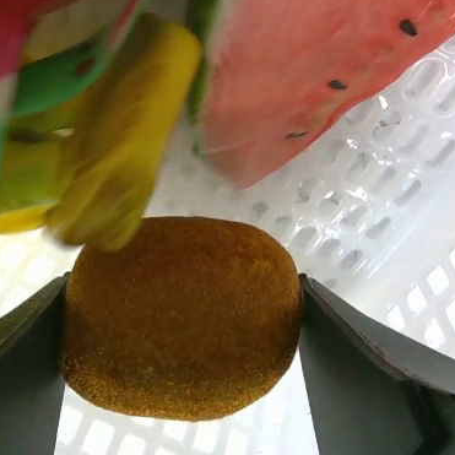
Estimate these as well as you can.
How far from the tips of my gripper is the white basket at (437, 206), in cm? Format: JSON
=> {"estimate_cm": 8.3}
